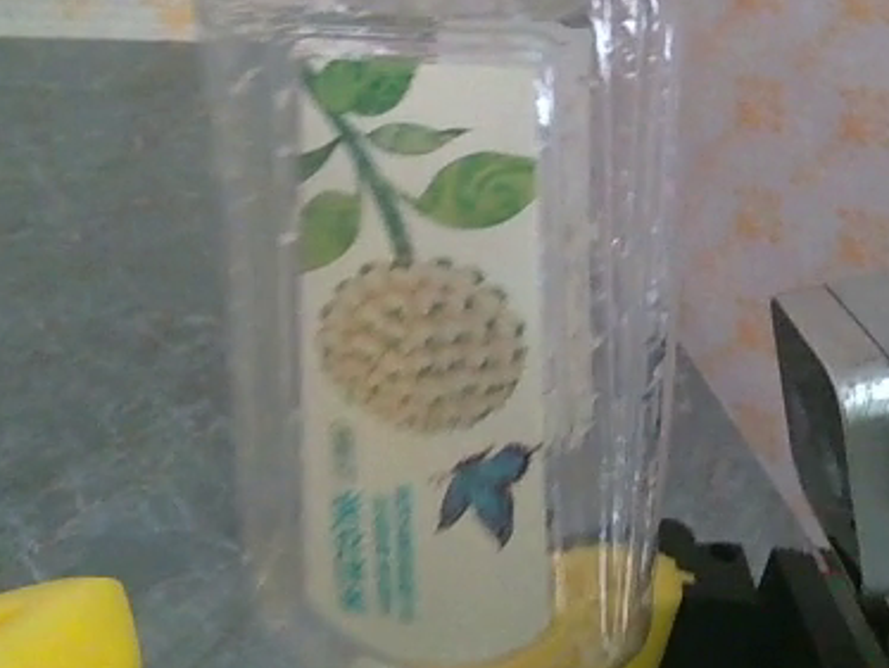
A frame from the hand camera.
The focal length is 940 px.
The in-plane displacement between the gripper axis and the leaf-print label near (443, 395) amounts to 0.7 in to the left and 0.5 in up.
